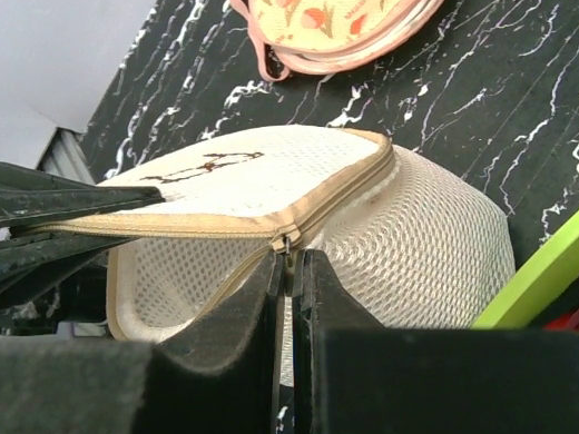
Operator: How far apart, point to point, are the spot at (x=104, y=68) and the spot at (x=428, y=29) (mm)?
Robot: Somewhere around 502 mm.
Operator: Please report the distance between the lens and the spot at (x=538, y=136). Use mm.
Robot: Somewhere near 298 mm.
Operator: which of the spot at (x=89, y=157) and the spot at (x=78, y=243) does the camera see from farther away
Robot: The spot at (x=89, y=157) lies farther out.
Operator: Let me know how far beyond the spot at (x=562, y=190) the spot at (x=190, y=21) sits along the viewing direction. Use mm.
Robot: 299 mm, approximately.
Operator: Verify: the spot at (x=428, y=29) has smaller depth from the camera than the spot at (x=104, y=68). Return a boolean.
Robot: True
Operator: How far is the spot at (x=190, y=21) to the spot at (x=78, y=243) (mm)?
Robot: Roughly 496 mm.
